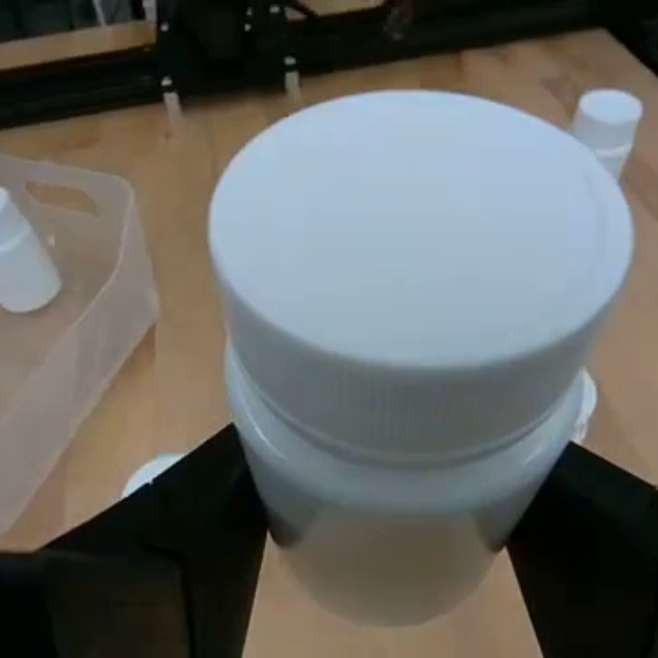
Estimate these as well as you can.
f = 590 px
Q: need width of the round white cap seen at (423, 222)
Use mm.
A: 34
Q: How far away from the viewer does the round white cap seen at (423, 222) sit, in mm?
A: 54
